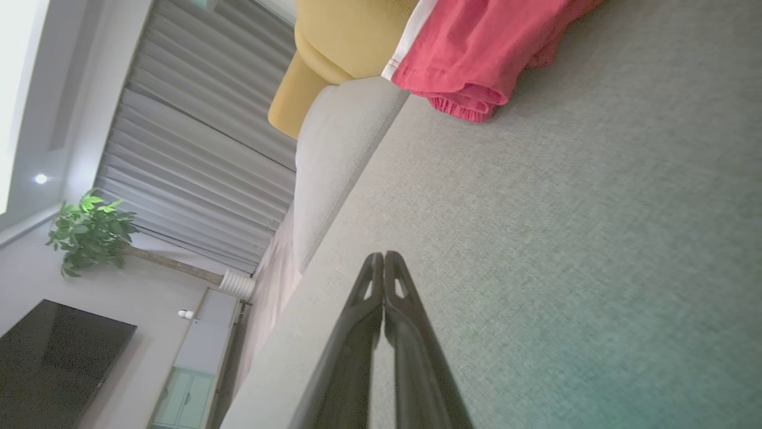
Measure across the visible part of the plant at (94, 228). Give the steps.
Actual size ≈ 79.8 cm
Edges: (74, 276), (106, 201)
Apparent size = √((106 − 74)² + (276 − 201)²) = 82 px
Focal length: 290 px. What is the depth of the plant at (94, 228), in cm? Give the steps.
Distance from the camera = focal length × actual size / apparent size = 290 × 79.8 / 82 = 282.2 cm
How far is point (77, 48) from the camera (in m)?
2.63
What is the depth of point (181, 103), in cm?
324.0
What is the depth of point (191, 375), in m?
2.21
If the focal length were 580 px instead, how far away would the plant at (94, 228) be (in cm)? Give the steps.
Distance from the camera = focal length × actual size / apparent size = 580 × 79.8 / 82 = 564.4 cm
